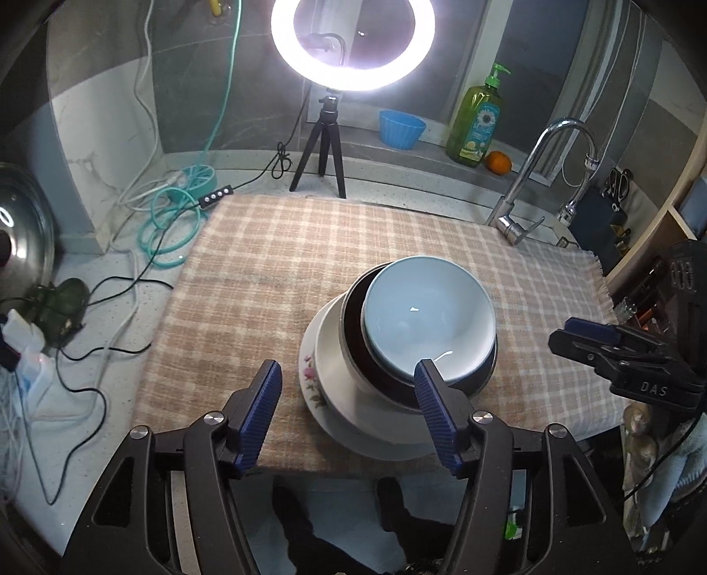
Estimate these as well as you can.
camera depth of the checked cloth at <283, 273> ... 36 cm
Euclidean distance the flowered plate at <309, 377> to the blue cup at <401, 128> ... 53 cm
the flowered plate at <309, 377> camera depth ... 26 cm
